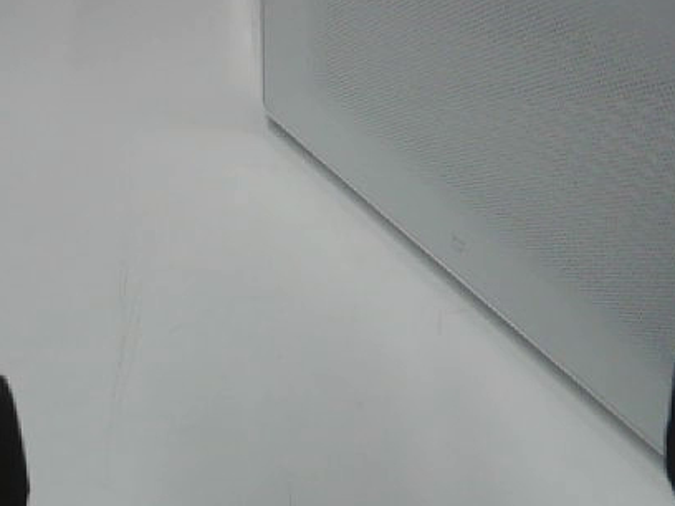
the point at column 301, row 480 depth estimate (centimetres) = 39
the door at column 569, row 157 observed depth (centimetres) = 35
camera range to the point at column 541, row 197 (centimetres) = 38
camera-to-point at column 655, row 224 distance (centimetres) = 33
